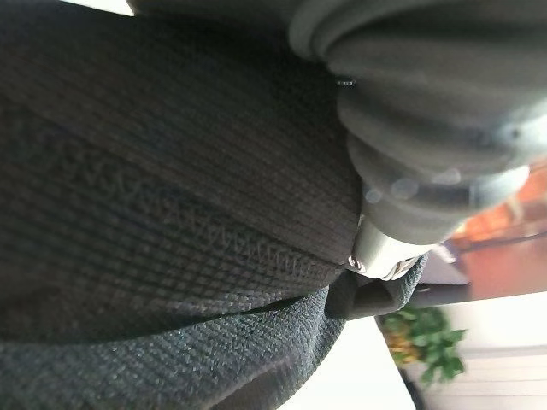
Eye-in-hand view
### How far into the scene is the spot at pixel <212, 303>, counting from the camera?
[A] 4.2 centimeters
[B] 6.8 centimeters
[B] 6.8 centimeters

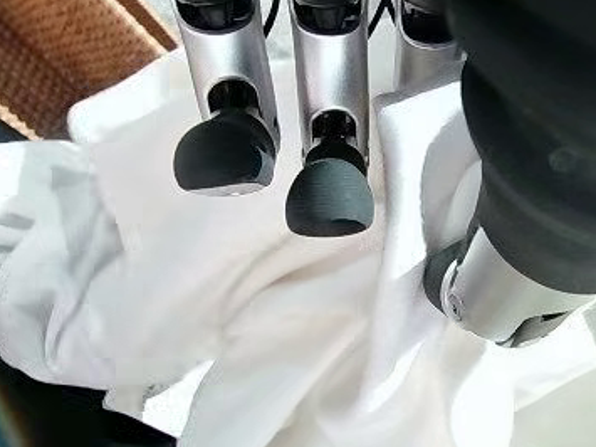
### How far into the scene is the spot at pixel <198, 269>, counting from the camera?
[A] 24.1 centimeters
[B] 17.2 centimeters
[B] 17.2 centimeters

